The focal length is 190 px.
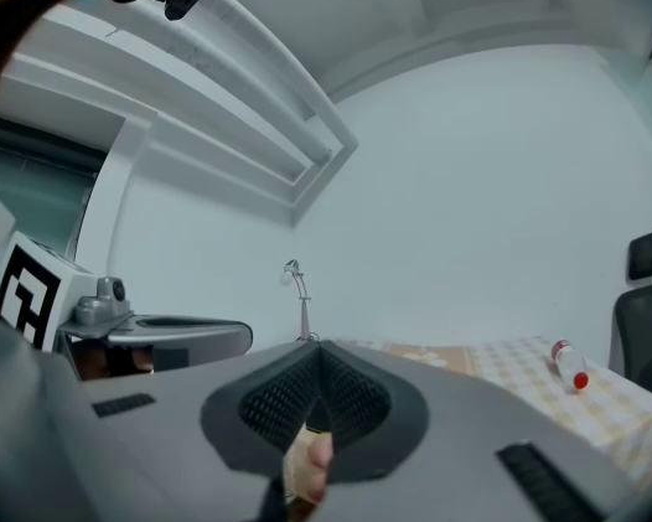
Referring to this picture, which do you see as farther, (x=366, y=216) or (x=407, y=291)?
(x=366, y=216)

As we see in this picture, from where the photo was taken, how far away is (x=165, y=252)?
0.596 meters

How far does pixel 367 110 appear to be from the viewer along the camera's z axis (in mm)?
1020

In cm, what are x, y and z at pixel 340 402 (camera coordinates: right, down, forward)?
(0.8, 7.0, 8.1)

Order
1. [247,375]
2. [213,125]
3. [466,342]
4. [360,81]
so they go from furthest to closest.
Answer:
[360,81] > [213,125] > [466,342] > [247,375]

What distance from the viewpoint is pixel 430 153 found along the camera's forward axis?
31.11 inches

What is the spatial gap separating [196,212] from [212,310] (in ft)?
1.468

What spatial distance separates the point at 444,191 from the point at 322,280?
0.772m

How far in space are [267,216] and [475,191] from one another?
43.22 inches

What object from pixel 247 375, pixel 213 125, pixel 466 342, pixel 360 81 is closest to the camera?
pixel 247 375

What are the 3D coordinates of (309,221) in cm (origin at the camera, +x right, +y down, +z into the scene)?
(-10.6, -25.4, 116.9)

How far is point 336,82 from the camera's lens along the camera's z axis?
134.4 centimetres

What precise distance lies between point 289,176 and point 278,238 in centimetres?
51.6

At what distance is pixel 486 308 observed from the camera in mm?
614

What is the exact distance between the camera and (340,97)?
117.2 centimetres

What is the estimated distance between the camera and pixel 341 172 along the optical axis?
3.535ft

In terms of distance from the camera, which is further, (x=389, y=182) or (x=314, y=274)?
(x=314, y=274)

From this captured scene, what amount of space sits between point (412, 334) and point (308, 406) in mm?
820

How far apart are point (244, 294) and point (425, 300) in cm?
84.1

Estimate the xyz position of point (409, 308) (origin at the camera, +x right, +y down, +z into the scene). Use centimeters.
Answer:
(37.2, 21.2, 78.7)

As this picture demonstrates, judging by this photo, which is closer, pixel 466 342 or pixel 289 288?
pixel 466 342

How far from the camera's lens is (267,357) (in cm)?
8.0

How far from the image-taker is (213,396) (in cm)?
4.8
